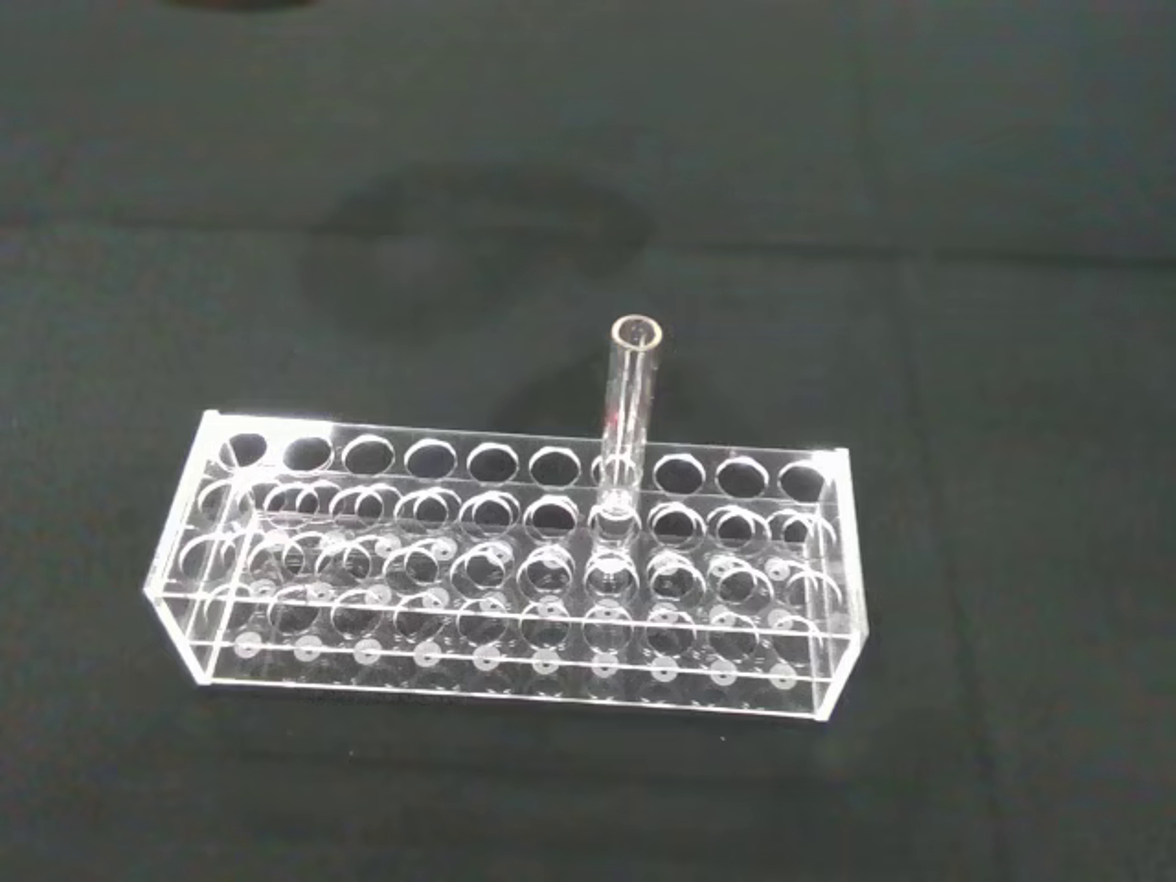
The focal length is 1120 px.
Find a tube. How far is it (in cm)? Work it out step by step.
Pixel: (634, 331)
Edges: (604, 412), (650, 416)
Size in the image = sqrt((650 - 604)**2 + (416 - 412)**2) = 46 px
Real size ~ 1.7 cm
Distance from the camera = focal length * real size / size in the image = 1120 * 1.7 / 46 = 41.4 cm
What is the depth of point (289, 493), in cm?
47.0
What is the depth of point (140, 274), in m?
0.582
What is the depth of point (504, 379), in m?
0.549
